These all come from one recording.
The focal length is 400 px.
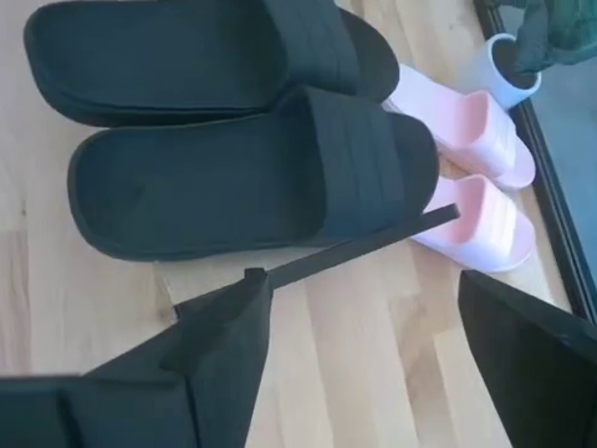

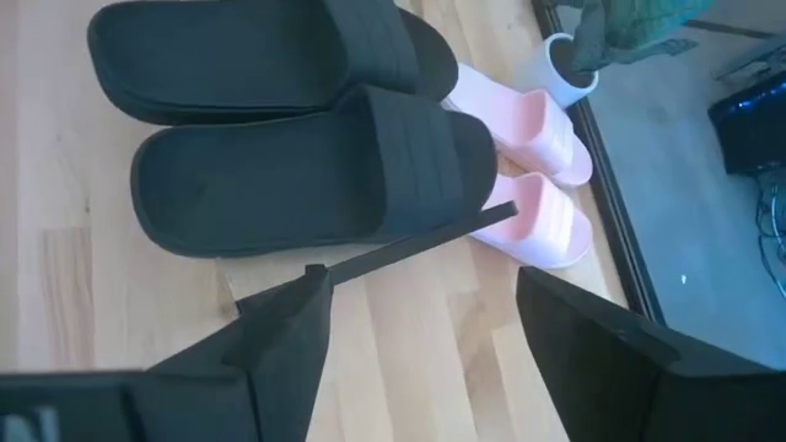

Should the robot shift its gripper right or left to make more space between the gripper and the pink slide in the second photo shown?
left
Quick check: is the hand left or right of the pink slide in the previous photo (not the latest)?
left
